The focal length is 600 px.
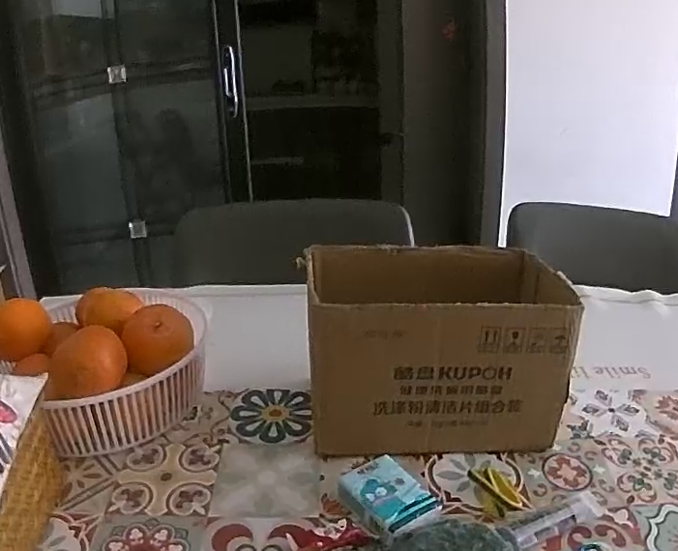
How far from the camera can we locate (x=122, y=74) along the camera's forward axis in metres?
1.65

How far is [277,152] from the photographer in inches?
79.84

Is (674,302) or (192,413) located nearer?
(192,413)

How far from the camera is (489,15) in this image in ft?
4.99

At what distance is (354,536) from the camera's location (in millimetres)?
413

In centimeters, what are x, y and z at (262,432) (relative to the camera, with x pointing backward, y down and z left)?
(-56.0, 15.2, 7.4)

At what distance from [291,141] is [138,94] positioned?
549 millimetres

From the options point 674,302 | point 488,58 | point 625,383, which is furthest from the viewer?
point 488,58

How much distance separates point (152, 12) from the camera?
1585 millimetres

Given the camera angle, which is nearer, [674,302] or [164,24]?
[674,302]

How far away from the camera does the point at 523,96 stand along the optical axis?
5.263ft

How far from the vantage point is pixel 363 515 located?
0.44 metres

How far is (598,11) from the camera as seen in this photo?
1506 mm

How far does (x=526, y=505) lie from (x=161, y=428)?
0.35 m

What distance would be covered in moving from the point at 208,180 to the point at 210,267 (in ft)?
3.07

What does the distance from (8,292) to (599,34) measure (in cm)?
200.6

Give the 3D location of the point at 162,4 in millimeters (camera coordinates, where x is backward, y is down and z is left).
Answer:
(-1578, -827, 478)

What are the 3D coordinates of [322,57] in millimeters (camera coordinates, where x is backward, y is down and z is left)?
(-1881, -728, 37)

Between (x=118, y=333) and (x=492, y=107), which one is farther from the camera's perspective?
(x=492, y=107)

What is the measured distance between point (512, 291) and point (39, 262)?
1709mm

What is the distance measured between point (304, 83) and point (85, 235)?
87.2cm

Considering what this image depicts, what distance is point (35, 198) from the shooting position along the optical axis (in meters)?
1.76

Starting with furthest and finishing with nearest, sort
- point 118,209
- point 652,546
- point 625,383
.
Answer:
1. point 118,209
2. point 625,383
3. point 652,546
